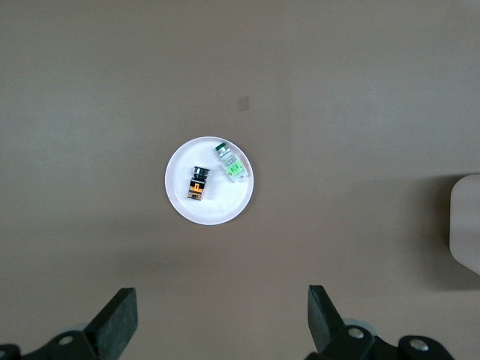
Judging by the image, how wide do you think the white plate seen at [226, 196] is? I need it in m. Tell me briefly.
Best guess: 0.184 m.
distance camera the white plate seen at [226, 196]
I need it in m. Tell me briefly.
About 0.624 m from the camera.
